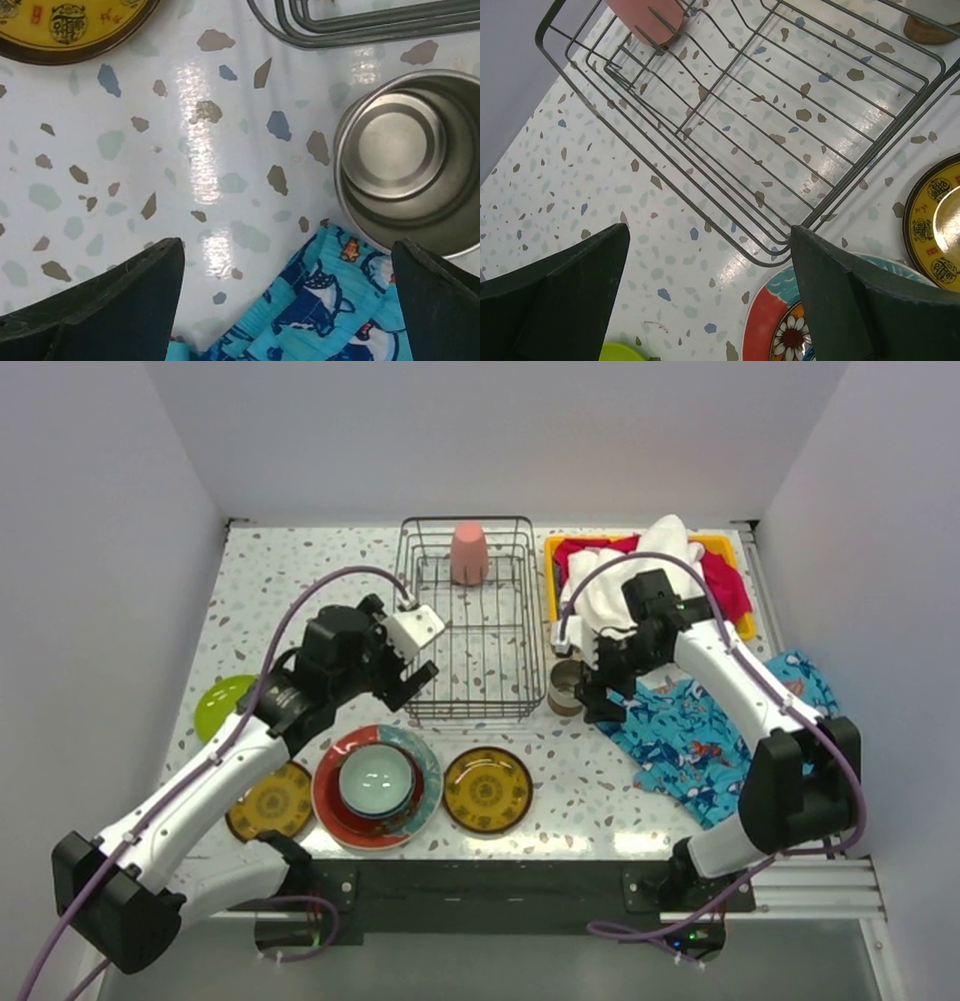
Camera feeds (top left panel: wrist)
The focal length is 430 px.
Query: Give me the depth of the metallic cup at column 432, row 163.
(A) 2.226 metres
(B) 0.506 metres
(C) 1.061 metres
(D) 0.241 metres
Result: D
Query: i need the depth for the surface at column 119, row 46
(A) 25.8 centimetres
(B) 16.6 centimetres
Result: A
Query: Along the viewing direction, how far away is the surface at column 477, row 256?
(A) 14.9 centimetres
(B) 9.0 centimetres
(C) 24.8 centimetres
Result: C
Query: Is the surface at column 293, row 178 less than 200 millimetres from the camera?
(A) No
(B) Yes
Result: A
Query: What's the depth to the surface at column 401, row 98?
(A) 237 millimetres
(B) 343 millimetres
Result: A
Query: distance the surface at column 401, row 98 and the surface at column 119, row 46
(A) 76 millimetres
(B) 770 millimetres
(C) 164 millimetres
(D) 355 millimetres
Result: C
